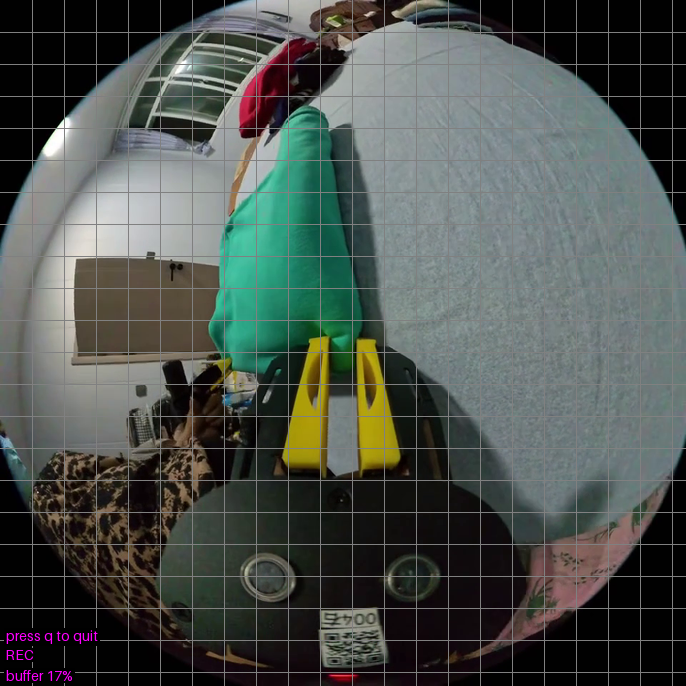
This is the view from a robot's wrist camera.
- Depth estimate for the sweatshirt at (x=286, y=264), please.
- approx. 16.6 centimetres
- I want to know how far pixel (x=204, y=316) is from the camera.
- approx. 164.3 centimetres
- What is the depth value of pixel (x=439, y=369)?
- approx. 13.9 centimetres
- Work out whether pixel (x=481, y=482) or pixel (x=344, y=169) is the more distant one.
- pixel (x=344, y=169)
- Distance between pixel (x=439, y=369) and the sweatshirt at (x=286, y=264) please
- approx. 15.5 centimetres
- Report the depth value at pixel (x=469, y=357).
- approx. 12.3 centimetres
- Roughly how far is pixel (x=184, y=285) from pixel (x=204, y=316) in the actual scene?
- approx. 36.0 centimetres
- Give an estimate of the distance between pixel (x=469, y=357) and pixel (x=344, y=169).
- approx. 26.2 centimetres
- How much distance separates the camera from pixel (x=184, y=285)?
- approx. 140.8 centimetres
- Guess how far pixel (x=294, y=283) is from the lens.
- approx. 16.4 centimetres
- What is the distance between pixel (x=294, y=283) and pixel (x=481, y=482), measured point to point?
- approx. 22.2 centimetres
